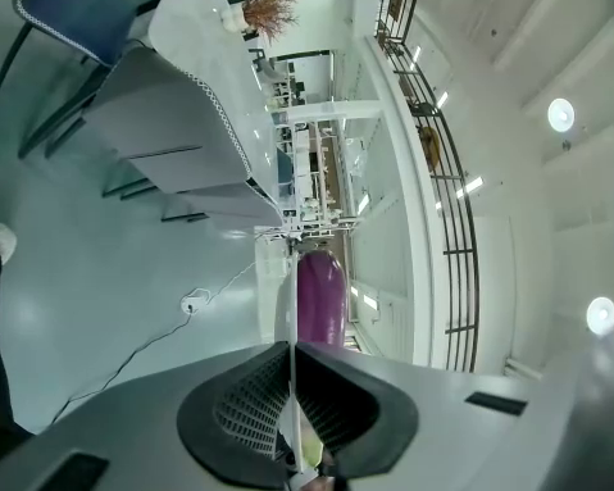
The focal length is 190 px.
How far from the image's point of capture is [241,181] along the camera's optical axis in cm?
50.1

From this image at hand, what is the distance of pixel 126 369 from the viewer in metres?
0.638

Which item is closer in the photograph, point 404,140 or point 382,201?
point 404,140

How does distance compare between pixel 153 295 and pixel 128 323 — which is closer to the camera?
pixel 128 323

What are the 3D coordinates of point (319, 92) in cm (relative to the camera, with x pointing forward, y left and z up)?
(672.2, -63.8, 617.4)

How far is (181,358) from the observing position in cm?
108.7

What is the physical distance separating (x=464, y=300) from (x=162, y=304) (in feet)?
13.302

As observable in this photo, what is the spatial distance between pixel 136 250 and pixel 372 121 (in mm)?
4956

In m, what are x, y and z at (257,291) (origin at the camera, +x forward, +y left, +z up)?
(2.982, 0.792, -0.742)

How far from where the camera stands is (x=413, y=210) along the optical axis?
9.135ft

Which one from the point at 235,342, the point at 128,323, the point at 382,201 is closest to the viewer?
the point at 128,323

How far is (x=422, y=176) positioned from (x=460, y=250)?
139.0cm

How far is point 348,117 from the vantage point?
318.3 centimetres

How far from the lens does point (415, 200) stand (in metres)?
2.795

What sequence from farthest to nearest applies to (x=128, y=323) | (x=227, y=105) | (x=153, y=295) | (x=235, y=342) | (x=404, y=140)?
(x=404, y=140), (x=235, y=342), (x=153, y=295), (x=128, y=323), (x=227, y=105)

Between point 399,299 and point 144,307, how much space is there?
3.926m

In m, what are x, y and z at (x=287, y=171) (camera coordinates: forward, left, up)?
(1.405, 0.139, 0.563)

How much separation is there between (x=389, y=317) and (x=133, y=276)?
15.422 ft

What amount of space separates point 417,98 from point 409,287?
3840 millimetres

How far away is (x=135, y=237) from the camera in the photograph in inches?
32.66

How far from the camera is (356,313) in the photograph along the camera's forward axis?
18.713 ft

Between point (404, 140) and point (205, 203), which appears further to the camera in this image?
point (404, 140)

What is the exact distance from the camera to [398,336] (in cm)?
376.9
